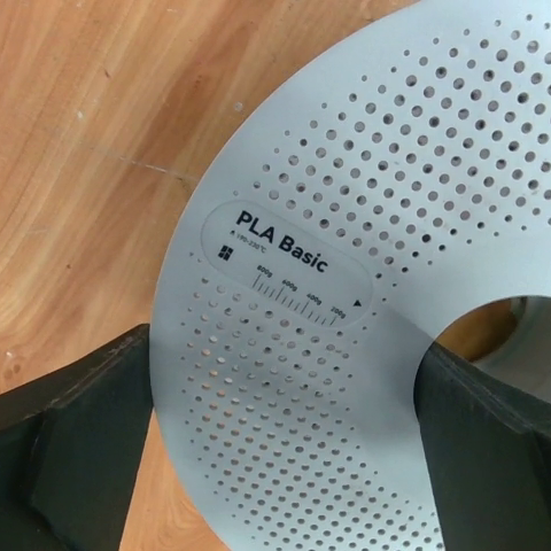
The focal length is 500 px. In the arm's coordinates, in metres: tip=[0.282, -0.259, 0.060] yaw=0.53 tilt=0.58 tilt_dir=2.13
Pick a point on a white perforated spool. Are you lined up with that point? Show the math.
White perforated spool: at (506, 152)
Going straight down, the gripper lands at: (285, 342)
Gap right in the image ~ 0.050 m
Gap up in the image ~ 0.058 m
Image right, in the arm's axes = (cos(yaw), sin(yaw)) = (cos(0.53), sin(0.53)) = (0.863, 0.506)
Image up, in the arm's axes = (-sin(yaw), cos(yaw)) = (-0.506, 0.863)
Move = gap right * image right + gap up * image up = 0.050 * (0.863, 0.506) + 0.058 * (-0.506, 0.863) = (0.014, 0.075) m
Target = tip + move = (0.282, -0.259) + (0.014, 0.075) = (0.296, -0.184) m
Distance to move = sqrt(0.014**2 + 0.075**2) = 0.076 m
Lined up (within 0.02 m)? 0.076 >= 0.02, so no
